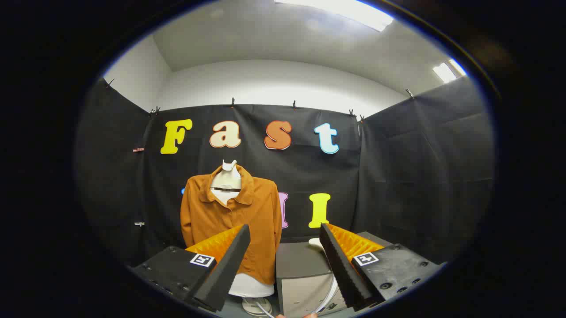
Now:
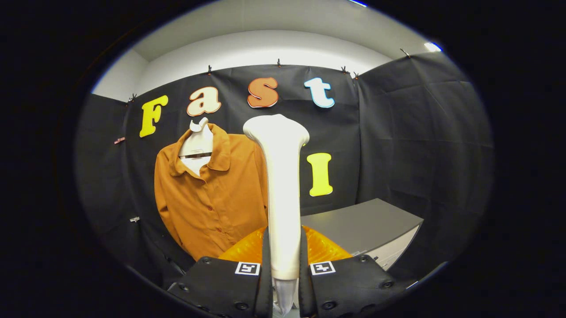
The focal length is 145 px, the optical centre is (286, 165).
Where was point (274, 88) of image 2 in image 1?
[288, 132]
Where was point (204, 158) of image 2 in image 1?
[231, 193]
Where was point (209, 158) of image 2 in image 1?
[237, 194]
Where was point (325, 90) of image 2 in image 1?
[332, 136]
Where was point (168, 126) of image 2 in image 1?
[190, 150]
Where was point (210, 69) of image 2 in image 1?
[233, 101]
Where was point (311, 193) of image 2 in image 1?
[309, 225]
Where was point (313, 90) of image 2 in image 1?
[321, 136]
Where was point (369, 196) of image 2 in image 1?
[360, 230]
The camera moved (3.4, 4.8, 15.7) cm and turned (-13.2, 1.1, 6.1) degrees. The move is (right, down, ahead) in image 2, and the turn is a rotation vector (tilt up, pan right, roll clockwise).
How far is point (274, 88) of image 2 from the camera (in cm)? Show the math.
Same point in image 1: (288, 132)
Lens distortion: too large to triangulate
Depth ≈ 79.5 cm
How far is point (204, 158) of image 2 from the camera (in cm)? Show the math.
Same point in image 1: (231, 193)
Lens distortion: too large to triangulate
Depth ≈ 39.6 cm
